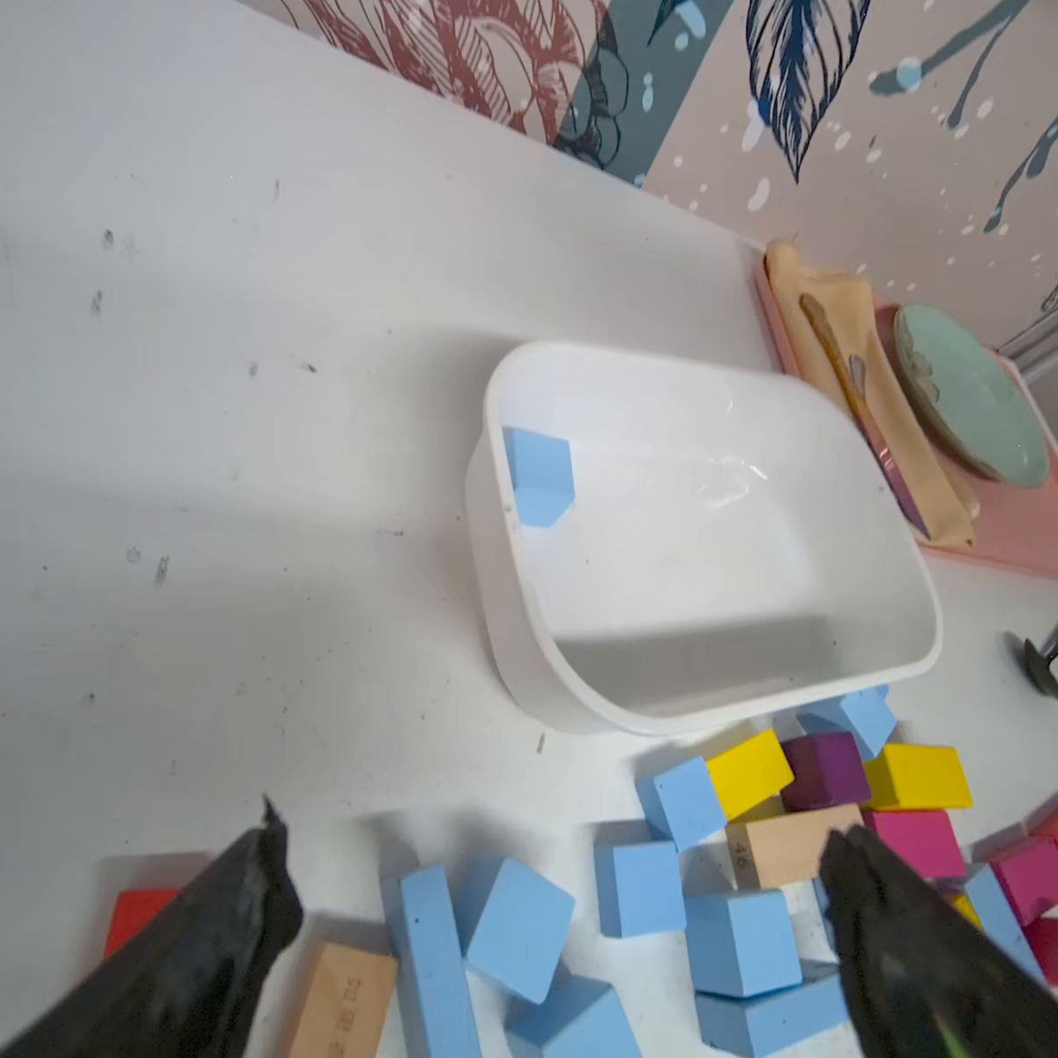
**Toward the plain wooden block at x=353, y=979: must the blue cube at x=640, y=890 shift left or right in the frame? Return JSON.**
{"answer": "left"}

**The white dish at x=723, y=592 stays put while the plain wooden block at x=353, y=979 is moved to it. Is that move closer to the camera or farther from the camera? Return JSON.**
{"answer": "farther"}

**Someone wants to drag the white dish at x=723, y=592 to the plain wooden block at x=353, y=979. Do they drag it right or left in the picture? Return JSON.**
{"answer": "left"}

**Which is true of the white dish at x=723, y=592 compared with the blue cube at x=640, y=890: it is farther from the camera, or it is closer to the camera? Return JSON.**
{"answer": "farther"}

